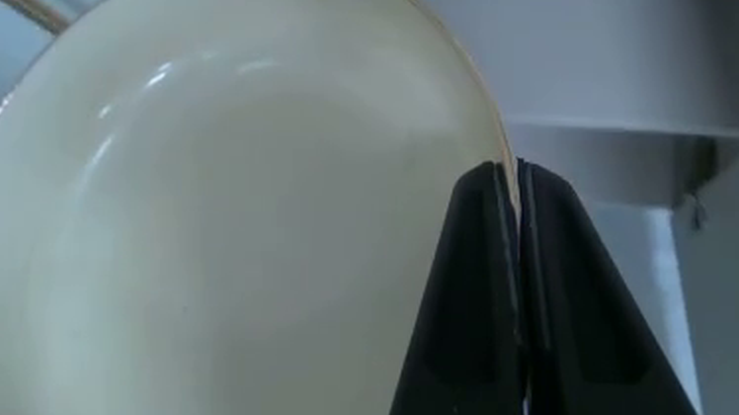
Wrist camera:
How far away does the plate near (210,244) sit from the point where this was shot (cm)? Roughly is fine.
About 17 centimetres.
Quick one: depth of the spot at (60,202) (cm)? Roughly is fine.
About 18 centimetres.
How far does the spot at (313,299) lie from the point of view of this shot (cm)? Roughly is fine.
About 16 centimetres.
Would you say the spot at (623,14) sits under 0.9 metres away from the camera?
Yes.
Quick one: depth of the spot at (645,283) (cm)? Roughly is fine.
About 81 centimetres.
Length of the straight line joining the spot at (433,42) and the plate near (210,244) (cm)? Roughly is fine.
About 8 centimetres.
